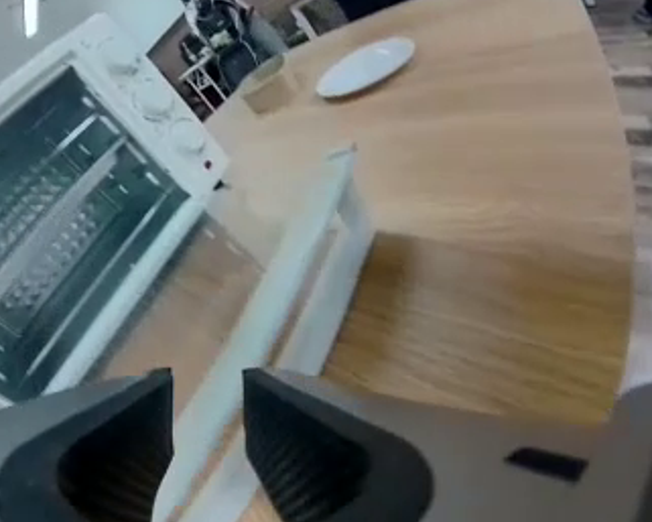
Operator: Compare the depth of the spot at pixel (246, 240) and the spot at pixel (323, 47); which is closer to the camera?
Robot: spot at pixel (246, 240)
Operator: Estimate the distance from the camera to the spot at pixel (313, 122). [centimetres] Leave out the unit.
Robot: 41.2
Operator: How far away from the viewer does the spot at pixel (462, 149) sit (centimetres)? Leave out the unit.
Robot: 25.3
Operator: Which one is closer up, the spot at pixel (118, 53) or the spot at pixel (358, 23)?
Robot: spot at pixel (118, 53)
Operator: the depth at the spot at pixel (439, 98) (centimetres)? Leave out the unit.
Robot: 30.9
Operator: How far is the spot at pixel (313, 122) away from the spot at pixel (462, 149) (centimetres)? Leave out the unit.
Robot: 22.8
